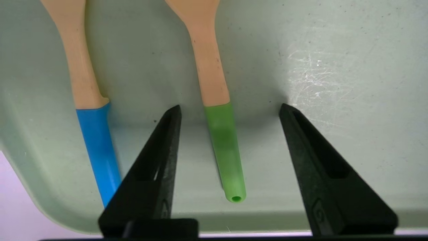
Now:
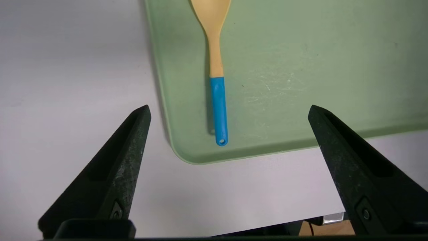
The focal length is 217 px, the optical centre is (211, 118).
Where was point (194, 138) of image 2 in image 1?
[87, 192]
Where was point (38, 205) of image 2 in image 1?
out of view
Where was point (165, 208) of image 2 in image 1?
out of view
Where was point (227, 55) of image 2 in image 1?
[114, 62]
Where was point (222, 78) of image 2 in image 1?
[99, 111]
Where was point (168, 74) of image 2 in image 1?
[8, 90]
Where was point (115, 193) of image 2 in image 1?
on the gripper
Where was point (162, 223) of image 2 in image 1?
out of view
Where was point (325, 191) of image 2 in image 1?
out of view
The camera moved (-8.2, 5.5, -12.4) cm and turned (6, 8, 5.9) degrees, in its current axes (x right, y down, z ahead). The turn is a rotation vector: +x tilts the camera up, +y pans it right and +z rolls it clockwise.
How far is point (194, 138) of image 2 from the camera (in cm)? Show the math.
Match in image 1: (87, 192)
Lens distortion: small
Without the rotation = (87, 192) rotated by (-6, -8, -5.9) degrees = (47, 243)
Disparity in x = 47 - 194 = -147 px
Pixels from centre = 47 - 211 = -164 px
Depth = (focal length · move right - pixels from centre · move ahead) / disparity = (217 · (-8.2) - (-164) · (-12.4)) / (-147) = (-1779.4 - 2033.6) / (-147) = -3813 / (-147) = 25.9 cm
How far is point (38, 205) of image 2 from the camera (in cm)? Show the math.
Match in image 1: out of view, so can't triangulate
Depth ≈ 26.9 cm
